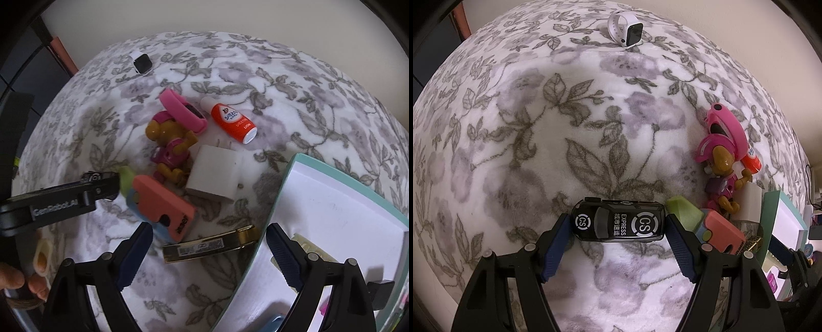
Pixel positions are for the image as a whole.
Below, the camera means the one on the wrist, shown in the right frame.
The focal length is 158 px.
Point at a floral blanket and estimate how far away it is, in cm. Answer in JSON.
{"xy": [566, 127], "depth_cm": 13.4}
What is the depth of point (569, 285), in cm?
10.8
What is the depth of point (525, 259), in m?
0.062
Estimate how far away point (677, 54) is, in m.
0.180
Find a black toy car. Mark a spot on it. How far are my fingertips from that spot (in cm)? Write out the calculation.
Where the fingertips would meet: at (616, 216), depth: about 13.1 cm
Black toy car: at (617, 223), depth: about 10.1 cm
Ahead = object depth - fingertip depth = 10.1 - 13.1 = -3.0 cm
Right of the fingertips: about 0.1 cm
Down from the fingertips: about -0.3 cm
Distance = sqrt(ahead^2 + right^2 + down^2) = sqrt((-3.0)^2 + 0.1^2 + (-0.3)^2) = 3.0 cm
